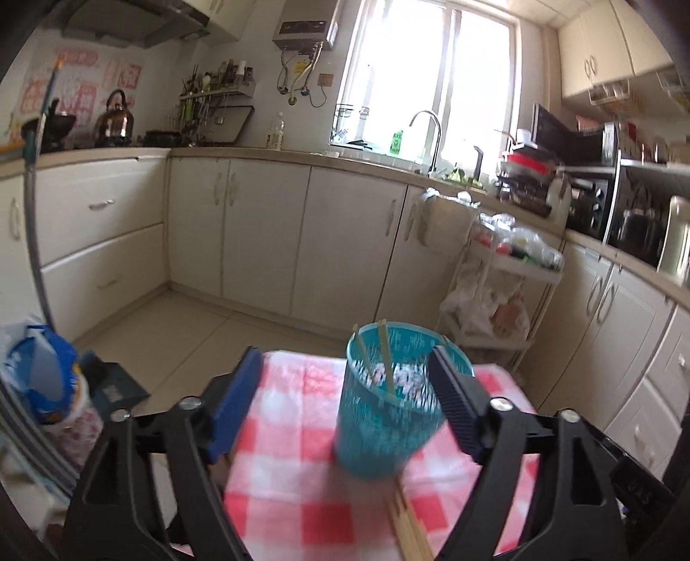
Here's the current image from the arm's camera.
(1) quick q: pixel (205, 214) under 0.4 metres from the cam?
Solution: No
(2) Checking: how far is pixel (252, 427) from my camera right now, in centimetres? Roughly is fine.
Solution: About 29 centimetres.
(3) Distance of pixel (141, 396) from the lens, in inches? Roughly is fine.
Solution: 25 inches or so.
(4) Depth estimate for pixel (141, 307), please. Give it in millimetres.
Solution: Around 1067 millimetres.
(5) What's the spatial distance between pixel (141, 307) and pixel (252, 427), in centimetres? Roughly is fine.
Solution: roughly 120 centimetres
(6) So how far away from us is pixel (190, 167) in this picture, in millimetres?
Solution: 1004 millimetres, roughly.
